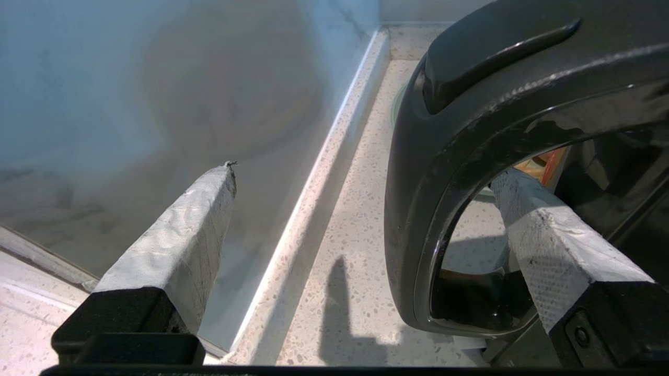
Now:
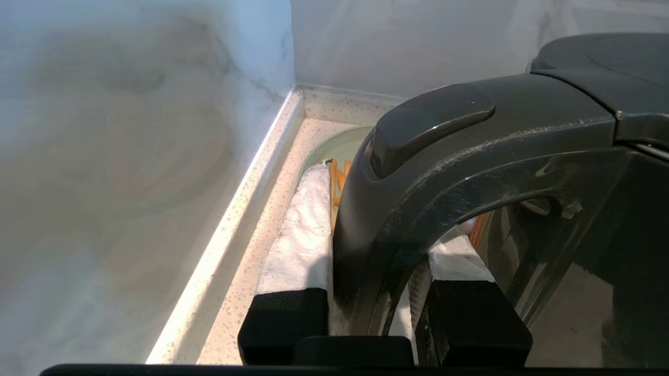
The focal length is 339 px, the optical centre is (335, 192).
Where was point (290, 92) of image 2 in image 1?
[376, 31]
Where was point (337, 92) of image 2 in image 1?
[426, 25]
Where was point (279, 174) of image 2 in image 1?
[370, 115]
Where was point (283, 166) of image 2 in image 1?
[373, 107]
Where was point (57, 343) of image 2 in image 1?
hidden
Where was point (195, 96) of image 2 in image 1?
[291, 21]
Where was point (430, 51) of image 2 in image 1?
out of view
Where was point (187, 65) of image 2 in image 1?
out of view
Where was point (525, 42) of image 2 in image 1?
out of view
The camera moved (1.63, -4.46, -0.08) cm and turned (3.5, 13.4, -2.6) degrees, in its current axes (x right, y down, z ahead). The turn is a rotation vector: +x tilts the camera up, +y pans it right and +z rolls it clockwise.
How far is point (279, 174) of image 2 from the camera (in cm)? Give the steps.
In image 1: (370, 115)
Lens distortion: small
Without the rotation = (370, 115) rotated by (-3.5, -13.4, 2.6) degrees = (293, 136)
Shift in y = 136 - 174 = -38 px
Pixels from centre = 136 - 192 = -56 px
Depth = (focal length · move down - pixels from centre · move ahead) / shift = (339 · (-4.46) - (-56) · (-0.08)) / (-38) = (-1511.94 - 4.48) / (-38) = -1516.42 / (-38) = 39.9 cm
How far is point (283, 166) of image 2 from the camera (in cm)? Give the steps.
In image 1: (373, 107)
Lens distortion: small
Without the rotation = (373, 107) rotated by (-3.5, -13.4, 2.6) degrees = (297, 129)
Shift in y = 129 - 166 = -37 px
Pixels from centre = 129 - 192 = -63 px
Depth = (focal length · move down - pixels from centre · move ahead) / shift = (339 · (-4.46) - (-63) · (-0.08)) / (-37) = (-1511.94 - 5.04) / (-37) = -1516.98 / (-37) = 41.0 cm
